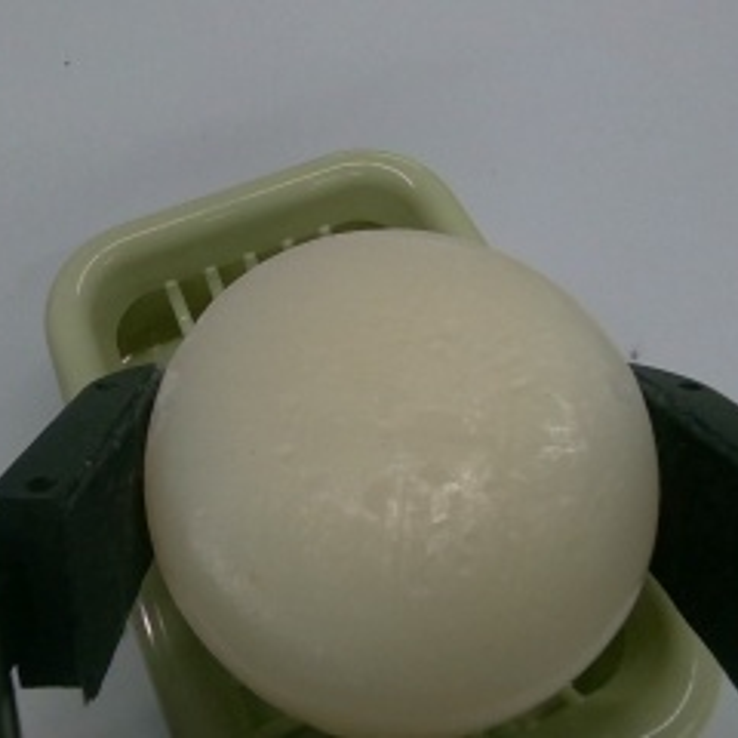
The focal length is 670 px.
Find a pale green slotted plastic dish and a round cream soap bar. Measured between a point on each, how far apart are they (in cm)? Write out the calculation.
Pale green slotted plastic dish: pixel (136, 284), depth ≈ 13.4 cm
Round cream soap bar: pixel (401, 456), depth ≈ 7.2 cm
Offset in the image plane ≈ 5.2 cm
Depth offset = 13.4 - 7.2 = 6.2 cm
Total distance = √(offset in the image plane² + depth offset²) = √(5.2² + 6.2²) = 8.1 cm
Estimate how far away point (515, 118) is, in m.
0.188
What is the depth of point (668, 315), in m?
0.163
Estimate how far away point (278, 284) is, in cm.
8.7
